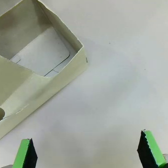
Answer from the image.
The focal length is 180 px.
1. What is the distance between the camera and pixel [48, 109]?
It's roughly 9.6 inches from the lens.
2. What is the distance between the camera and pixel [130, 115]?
It's roughly 9.1 inches from the lens.
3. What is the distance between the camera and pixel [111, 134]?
It's roughly 9.1 inches from the lens.
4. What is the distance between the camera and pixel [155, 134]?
It's roughly 8.9 inches from the lens.
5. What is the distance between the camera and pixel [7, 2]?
It's roughly 10.7 inches from the lens.
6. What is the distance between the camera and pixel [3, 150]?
It's roughly 9.6 inches from the lens.
